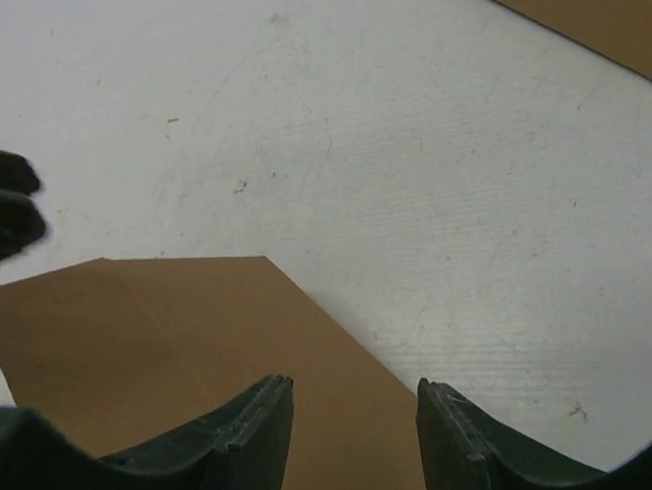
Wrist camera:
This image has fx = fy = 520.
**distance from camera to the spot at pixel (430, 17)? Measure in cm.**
39.1cm.

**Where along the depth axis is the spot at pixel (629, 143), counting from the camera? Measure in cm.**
29.1cm.

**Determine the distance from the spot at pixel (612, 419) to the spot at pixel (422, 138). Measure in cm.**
20.2cm.

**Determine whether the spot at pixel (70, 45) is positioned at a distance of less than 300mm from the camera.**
No.

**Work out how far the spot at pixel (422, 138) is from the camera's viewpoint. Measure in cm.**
34.7cm.

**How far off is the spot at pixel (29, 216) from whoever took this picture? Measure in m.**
0.139m.

